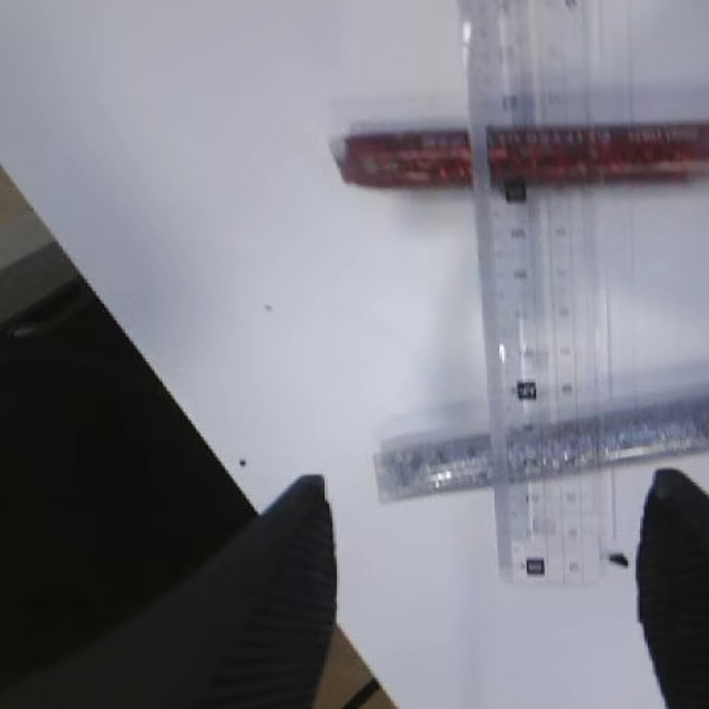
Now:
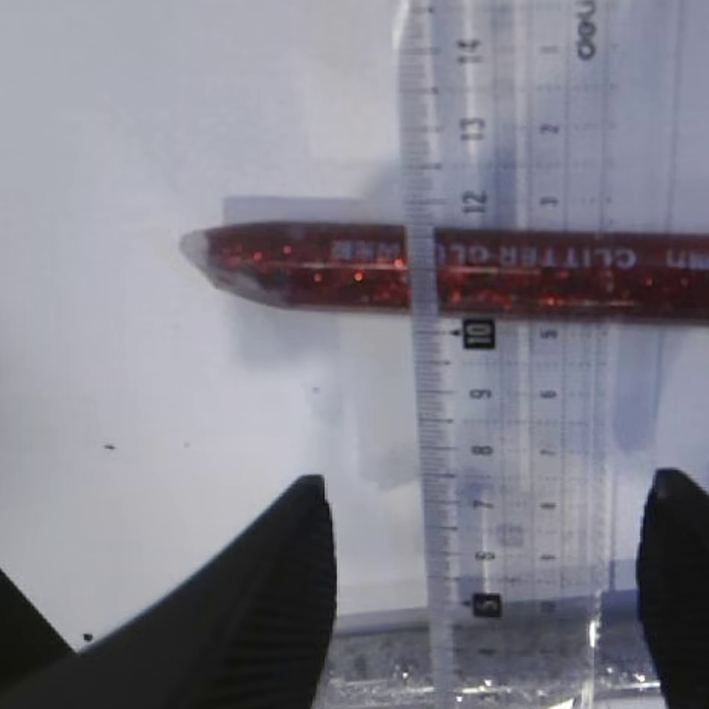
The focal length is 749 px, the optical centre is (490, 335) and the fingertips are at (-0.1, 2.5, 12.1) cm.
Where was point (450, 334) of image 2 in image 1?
[498, 197]
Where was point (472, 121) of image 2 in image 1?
[505, 48]
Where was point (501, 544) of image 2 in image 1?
[534, 347]
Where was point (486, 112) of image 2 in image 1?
[513, 43]
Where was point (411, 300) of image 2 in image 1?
[473, 175]
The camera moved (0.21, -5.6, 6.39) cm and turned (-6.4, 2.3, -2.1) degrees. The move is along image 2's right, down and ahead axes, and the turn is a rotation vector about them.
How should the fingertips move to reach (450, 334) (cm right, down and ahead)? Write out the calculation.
In image 1: (498, 197)
Lens distortion: small
Corrected for the turn = (498, 197) rotated by (6.4, -2.3, 2.1) degrees = (474, 108)
Disparity in y = 108 - 334 = -226 px
Pixels from centre = 108 - 335 = -227 px
Depth = (focal length * move down - pixels from centre * move ahead) / disparity = (749 * (-5.6) - (-227) * 6.39) / (-226) = (-4194.4 - (-1450.53)) / (-226) = -2743.87 / (-226) = 12.1 cm
Right of the camera = (x - centre x) * depth / focal length = (450 - 490) * 12.1 / 749 = -0.6 cm
Down from the camera = (y - centre y) * depth / focal length = (334 - 335) * 12.1 / 749 = 0.0 cm
From the fingertips = (right, down, depth) - fingertips = (-0.6, 0.0, 12.1) - (-0.1, 2.5, 12.1) = (-0.5, -2.5, 0.0) cm
Between the fingers? no
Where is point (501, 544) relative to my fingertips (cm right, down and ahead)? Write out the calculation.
In image 1: (534, 347)
Lens distortion: small
Corrected for the turn = (534, 347) rotated by (6.4, -2.3, 2.1) degrees = (505, 264)
Disparity in y = 264 - 544 = -280 px
Pixels from centre = 264 - 335 = -71 px
Depth = (focal length * move down - pixels from centre * move ahead) / disparity = (749 * (-5.6) - (-71) * 6.39) / (-280) = (-4194.4 - (-453.69)) / (-280) = -3740.71 / (-280) = 13.4 cm
Right of the camera = (x - centre x) * depth / focal length = (501 - 490) * 13.4 / 749 = 0.2 cm
Down from the camera = (y - centre y) * depth / focal length = (544 - 335) * 13.4 / 749 = 3.7 cm
From the fingertips = (right, down, depth) - fingertips = (0.2, 3.7, 13.4) - (-0.1, 2.5, 12.1) = (0.3, 1.2, 1.3) cm
Between the fingers? maybe
